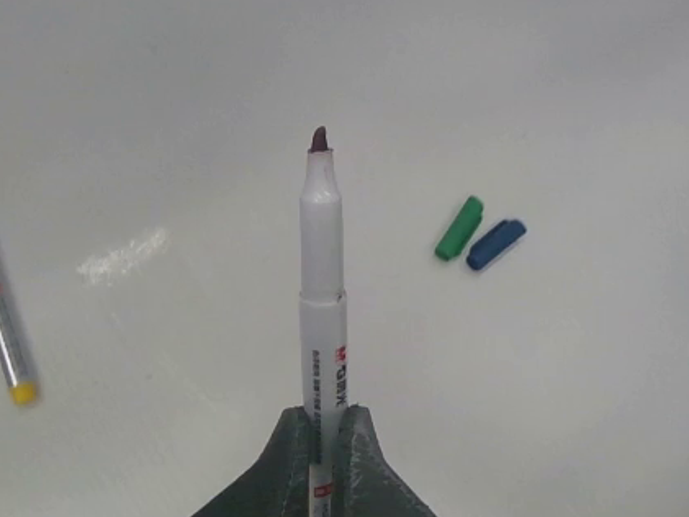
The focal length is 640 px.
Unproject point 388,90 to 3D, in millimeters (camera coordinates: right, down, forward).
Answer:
(27, -100, 391)

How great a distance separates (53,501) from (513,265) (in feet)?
0.89

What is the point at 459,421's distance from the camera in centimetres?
33.5

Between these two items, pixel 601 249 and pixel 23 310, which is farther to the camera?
pixel 601 249

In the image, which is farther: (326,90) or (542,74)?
(542,74)

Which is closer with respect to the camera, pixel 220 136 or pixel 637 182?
pixel 220 136

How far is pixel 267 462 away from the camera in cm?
10.6

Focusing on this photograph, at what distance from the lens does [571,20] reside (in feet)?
1.49

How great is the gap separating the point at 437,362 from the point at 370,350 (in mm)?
39

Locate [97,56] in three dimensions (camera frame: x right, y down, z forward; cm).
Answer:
(-12.9, -10.5, 34.6)

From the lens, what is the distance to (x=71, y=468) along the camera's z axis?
27.8 centimetres

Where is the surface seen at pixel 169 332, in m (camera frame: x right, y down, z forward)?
(-0.085, 0.036, 0.310)

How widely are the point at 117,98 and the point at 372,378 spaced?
0.20m

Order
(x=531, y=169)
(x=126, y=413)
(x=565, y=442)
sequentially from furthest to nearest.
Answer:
(x=531, y=169), (x=565, y=442), (x=126, y=413)

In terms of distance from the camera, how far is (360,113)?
1.247ft

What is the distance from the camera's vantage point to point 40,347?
0.29 m

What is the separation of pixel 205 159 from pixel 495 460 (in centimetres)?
22.3

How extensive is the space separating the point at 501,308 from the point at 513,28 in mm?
196

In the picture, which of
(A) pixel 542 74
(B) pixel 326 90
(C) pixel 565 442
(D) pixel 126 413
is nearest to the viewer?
(D) pixel 126 413

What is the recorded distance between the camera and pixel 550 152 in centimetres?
41.1

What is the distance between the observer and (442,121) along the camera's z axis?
1.295 ft

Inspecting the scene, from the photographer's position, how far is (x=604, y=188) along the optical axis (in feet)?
1.36

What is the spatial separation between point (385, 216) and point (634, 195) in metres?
0.18
